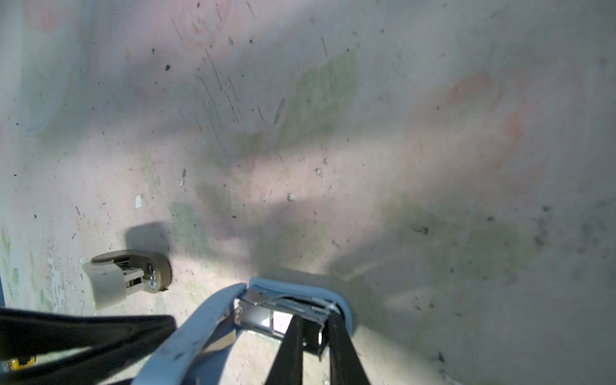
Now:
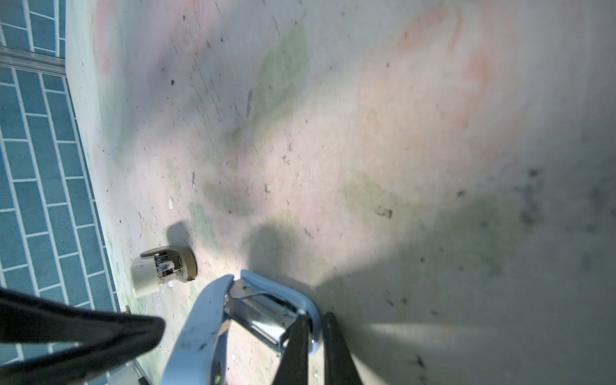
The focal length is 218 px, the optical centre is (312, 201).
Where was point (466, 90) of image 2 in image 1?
[502, 141]
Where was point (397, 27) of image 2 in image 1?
[449, 80]
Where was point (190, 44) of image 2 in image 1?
[203, 35]
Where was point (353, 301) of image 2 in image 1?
[379, 307]
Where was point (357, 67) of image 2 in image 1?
[408, 103]
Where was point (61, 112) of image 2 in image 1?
out of view
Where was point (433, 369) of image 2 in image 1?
[452, 362]
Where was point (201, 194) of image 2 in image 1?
[192, 195]
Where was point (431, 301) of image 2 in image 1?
[456, 305]
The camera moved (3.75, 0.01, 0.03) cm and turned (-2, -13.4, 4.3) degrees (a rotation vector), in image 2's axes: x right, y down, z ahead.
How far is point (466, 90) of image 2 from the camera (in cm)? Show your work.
Match in image 1: (502, 141)
Lens distortion: small, but non-square pixels can throw off triangulation
Estimated depth ≈ 5.5 cm
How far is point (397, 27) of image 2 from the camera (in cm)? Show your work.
Match in image 1: (449, 80)
Lens distortion: small, but non-square pixels can throw off triangulation
Estimated depth ≈ 6.3 cm
